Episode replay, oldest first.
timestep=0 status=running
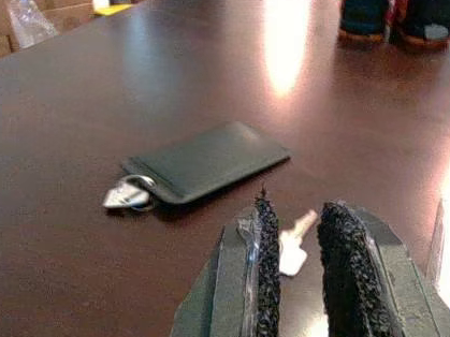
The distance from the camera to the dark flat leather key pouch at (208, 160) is 29cm.
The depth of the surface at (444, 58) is 47cm.
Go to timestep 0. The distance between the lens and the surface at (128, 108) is 38cm.
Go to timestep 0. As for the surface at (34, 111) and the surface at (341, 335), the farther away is the surface at (34, 111).
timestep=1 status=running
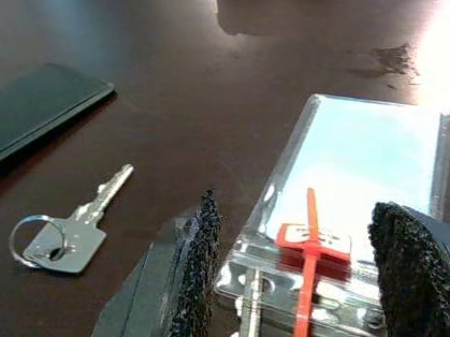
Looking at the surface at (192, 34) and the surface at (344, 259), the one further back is the surface at (192, 34).
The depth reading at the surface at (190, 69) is 25cm.
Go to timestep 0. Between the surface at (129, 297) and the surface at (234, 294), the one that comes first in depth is the surface at (234, 294).
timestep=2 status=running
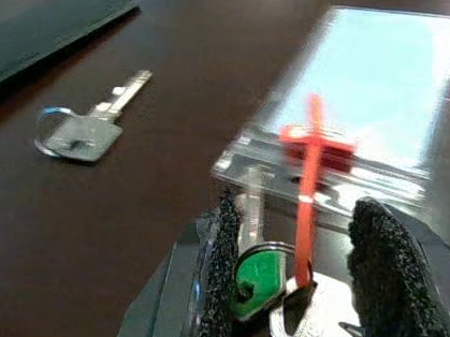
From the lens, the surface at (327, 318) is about 11cm away.
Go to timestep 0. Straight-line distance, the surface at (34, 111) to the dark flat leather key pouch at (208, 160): 18cm.
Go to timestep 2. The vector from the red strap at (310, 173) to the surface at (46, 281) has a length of 9cm.
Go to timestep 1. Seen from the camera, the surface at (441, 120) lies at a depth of 18cm.
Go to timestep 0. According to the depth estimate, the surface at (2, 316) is 21cm from the camera.
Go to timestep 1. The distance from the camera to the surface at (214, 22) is 28cm.
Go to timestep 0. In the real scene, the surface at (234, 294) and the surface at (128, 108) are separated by 32cm, point to point.
